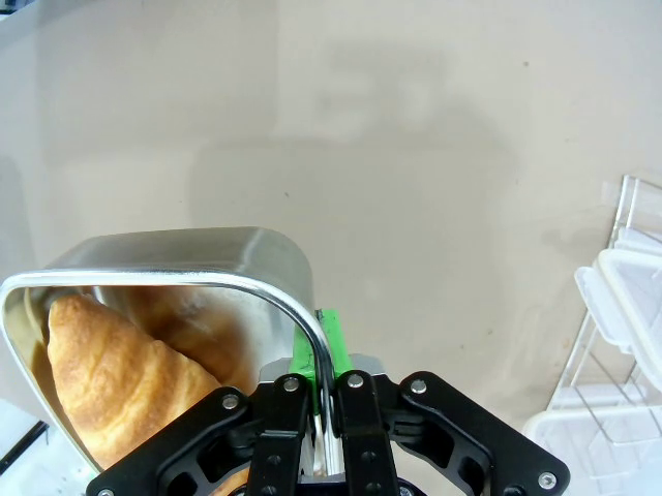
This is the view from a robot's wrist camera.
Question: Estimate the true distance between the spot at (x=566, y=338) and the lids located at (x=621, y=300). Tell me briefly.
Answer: 0.123 m

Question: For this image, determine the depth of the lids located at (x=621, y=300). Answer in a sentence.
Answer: It's about 0.175 m away.

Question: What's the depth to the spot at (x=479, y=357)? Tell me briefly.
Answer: 0.299 m from the camera.

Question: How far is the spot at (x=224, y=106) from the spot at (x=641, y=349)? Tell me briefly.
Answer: Roughly 0.308 m in a straight line.

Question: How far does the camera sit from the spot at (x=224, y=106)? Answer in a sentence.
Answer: It's about 0.254 m away.

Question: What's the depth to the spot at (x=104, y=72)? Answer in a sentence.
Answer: I'd estimate 0.253 m.

